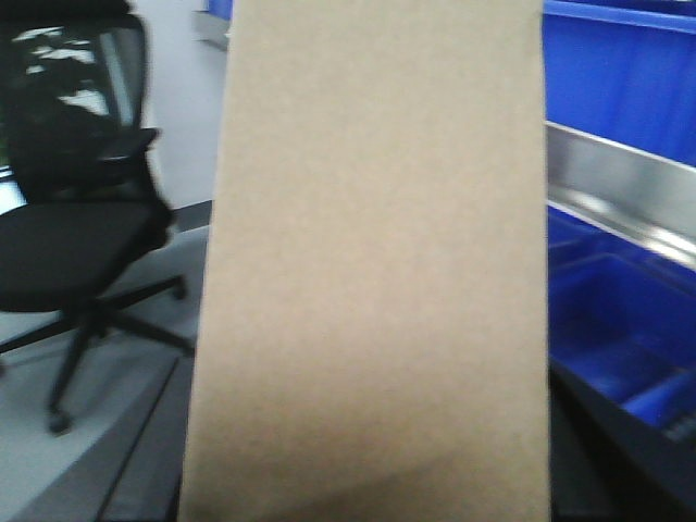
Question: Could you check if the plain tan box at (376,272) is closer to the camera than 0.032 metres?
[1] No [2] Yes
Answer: [1]

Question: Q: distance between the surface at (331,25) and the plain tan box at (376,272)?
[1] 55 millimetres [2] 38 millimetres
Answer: [2]

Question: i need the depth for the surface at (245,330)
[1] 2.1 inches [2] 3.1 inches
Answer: [2]

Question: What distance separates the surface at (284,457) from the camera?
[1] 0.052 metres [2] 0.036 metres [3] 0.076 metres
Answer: [3]

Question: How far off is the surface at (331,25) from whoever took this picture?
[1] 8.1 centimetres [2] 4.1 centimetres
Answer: [1]

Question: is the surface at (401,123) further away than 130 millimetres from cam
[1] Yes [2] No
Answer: [2]

